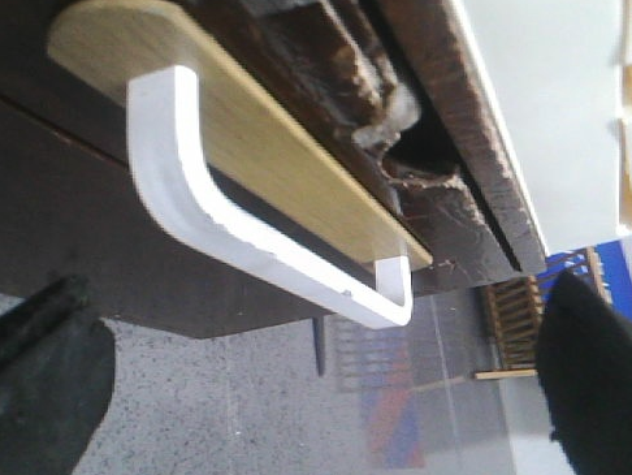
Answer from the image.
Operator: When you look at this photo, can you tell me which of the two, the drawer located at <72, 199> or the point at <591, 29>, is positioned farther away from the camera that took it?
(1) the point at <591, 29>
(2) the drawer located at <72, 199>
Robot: 2
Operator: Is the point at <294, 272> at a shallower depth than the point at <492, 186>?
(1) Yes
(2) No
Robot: 1
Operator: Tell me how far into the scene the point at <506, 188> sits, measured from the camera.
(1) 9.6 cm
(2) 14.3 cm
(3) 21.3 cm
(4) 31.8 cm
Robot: 3
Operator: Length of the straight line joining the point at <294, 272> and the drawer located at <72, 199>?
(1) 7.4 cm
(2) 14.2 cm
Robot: 1
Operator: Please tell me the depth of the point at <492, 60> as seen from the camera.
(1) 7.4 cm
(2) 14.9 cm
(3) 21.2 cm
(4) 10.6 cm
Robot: 2
